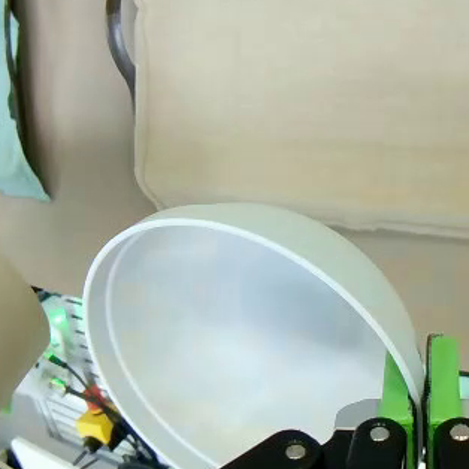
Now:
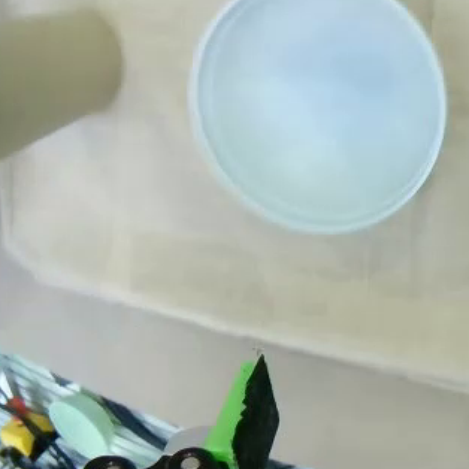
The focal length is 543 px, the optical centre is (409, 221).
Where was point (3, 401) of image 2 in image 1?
[81, 389]
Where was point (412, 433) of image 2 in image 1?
out of view
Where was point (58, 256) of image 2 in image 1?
[194, 175]
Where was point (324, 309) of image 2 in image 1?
[455, 182]
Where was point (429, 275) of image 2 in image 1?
out of view
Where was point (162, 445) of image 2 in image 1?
hidden
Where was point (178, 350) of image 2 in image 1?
hidden
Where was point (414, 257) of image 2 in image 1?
out of view
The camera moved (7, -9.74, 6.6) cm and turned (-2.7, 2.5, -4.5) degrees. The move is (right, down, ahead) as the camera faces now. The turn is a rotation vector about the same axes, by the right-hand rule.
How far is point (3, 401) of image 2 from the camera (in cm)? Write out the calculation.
In image 1: (81, 389)
Lens distortion: too large to triangulate
Estimated depth ≈ 70.2 cm
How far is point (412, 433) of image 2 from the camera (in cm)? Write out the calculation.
In image 1: out of view, so can't triangulate
Estimated depth ≈ 36.6 cm
